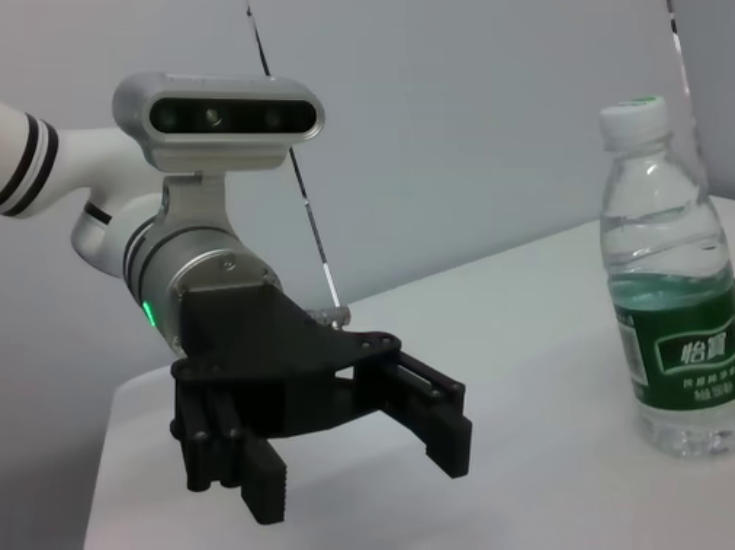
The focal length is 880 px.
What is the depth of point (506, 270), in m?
0.82
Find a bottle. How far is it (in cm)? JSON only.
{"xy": [663, 238], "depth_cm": 42.0}
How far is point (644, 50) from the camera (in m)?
0.88
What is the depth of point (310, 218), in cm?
84.5
